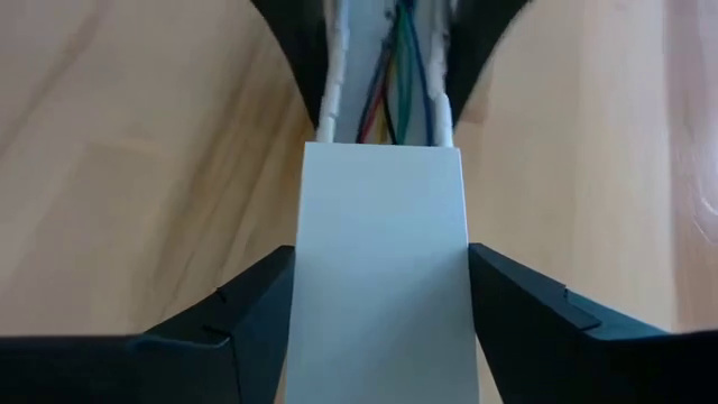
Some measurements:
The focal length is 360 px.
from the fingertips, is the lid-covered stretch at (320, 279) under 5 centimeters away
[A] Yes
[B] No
[A] Yes

